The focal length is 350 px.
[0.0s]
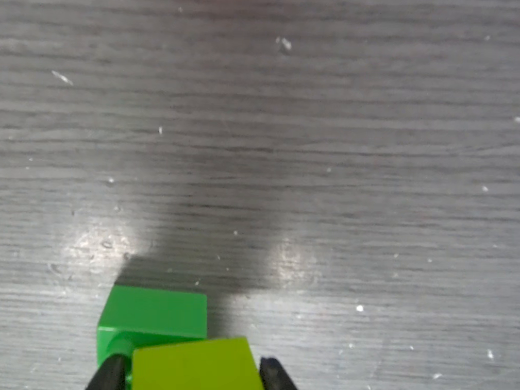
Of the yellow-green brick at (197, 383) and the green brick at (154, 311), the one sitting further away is the green brick.
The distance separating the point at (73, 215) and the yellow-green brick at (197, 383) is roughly 0.059 metres.
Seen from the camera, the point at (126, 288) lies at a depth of 0.109 metres.
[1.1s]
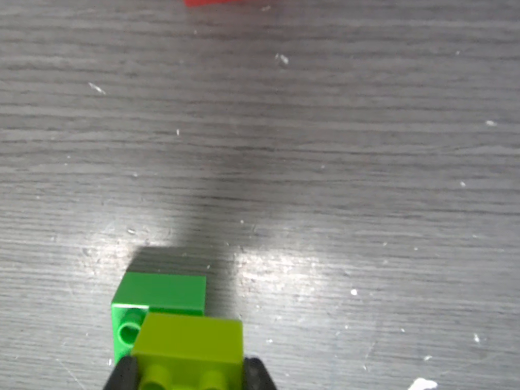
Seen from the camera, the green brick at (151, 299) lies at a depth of 0.116 metres.
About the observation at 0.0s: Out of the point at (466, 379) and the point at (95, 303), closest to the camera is the point at (95, 303).
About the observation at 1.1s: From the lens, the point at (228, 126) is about 0.115 metres away.
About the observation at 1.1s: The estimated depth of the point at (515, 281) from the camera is 0.142 metres.
